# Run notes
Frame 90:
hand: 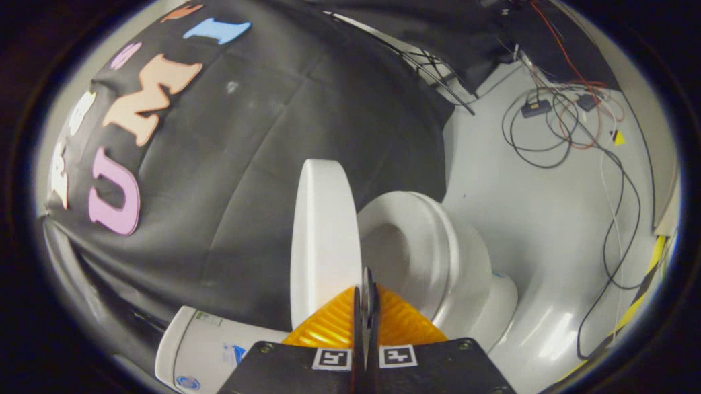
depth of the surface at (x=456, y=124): 90.5 cm
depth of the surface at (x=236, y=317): 62.5 cm
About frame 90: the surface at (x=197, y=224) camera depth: 57.7 cm
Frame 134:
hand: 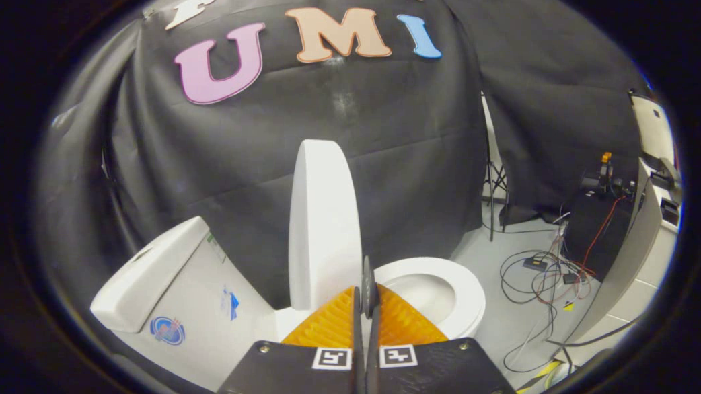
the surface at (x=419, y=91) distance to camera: 73.0 cm
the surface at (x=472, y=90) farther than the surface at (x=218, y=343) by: 63.2 cm
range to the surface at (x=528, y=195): 101.1 cm
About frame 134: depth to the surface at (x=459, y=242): 100.7 cm
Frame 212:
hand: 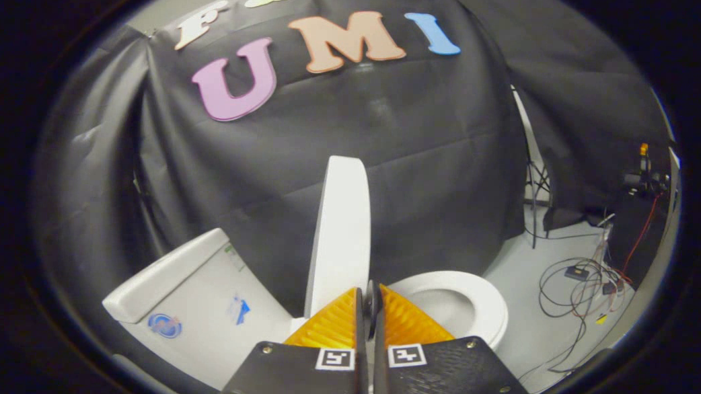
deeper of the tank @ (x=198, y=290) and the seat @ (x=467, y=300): the seat
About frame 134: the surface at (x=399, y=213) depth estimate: 79.7 cm
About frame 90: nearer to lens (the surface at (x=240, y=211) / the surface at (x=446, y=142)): the surface at (x=240, y=211)
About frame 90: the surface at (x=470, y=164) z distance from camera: 72.3 cm
